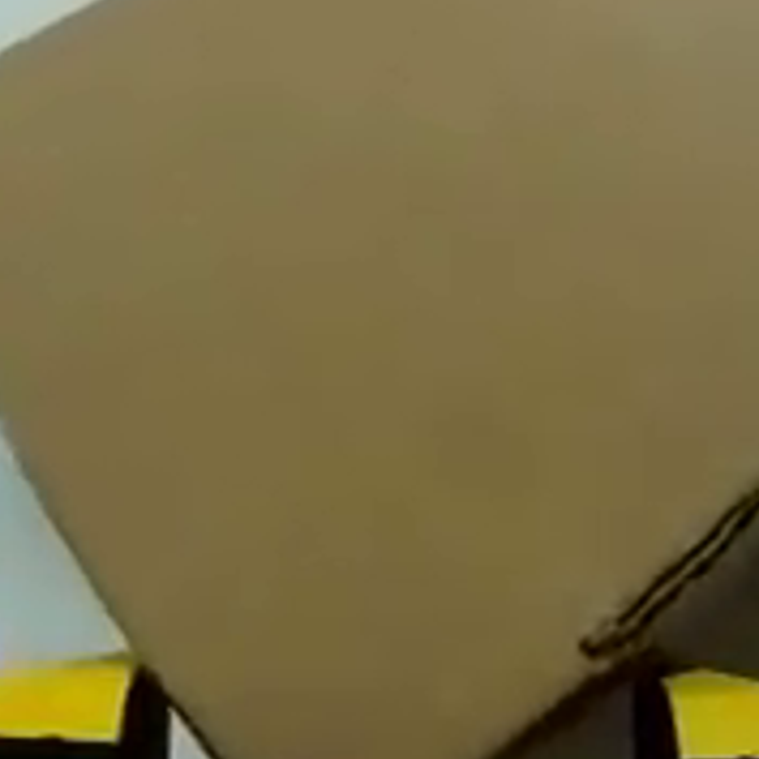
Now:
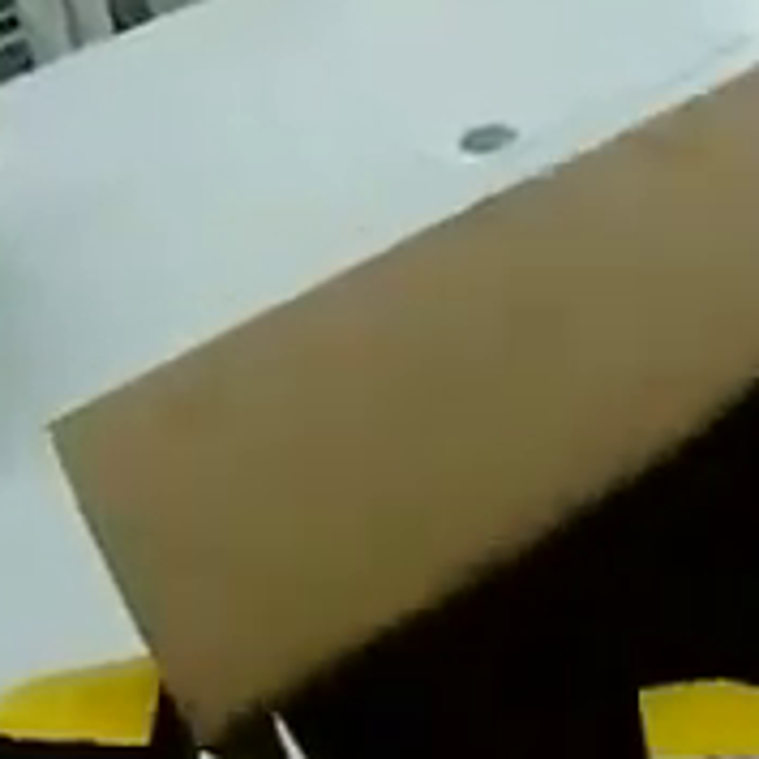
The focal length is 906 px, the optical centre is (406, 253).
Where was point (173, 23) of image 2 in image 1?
out of view
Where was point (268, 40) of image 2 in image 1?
out of view
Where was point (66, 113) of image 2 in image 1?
out of view
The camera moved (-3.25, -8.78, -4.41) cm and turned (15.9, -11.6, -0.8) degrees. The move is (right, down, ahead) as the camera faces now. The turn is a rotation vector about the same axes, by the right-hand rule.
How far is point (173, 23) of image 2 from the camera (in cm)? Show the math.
Same point in image 1: out of view, so can't triangulate
Depth ~ 101.5 cm
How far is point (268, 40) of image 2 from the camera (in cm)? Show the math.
Same point in image 1: out of view, so can't triangulate
Depth ~ 88.8 cm
